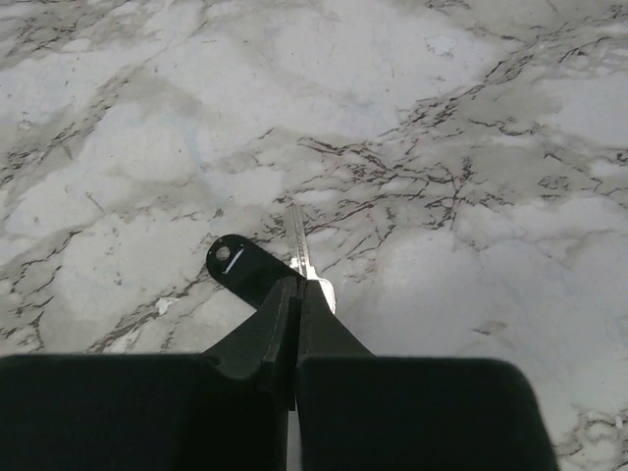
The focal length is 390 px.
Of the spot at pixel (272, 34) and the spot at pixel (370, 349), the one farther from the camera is the spot at pixel (272, 34).
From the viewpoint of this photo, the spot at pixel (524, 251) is 165 mm away.
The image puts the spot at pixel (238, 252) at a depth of 162 mm.
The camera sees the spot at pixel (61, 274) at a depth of 163 mm.
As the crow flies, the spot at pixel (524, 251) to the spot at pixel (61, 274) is 200 mm.
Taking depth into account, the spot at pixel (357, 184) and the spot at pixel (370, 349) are 71 mm apart.
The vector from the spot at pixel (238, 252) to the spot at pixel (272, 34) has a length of 109 mm.
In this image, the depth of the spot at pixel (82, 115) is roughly 178 mm.
